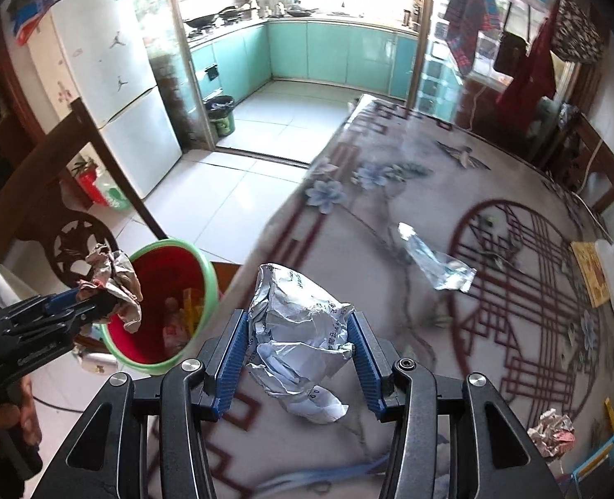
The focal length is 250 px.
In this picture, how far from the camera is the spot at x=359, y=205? 36.1 cm.
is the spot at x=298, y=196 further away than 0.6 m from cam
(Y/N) N.
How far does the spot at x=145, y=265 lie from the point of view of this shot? 44.5 cm.
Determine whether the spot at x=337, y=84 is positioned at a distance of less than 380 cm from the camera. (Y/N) Y.
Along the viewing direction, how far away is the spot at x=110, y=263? 18.0 cm.
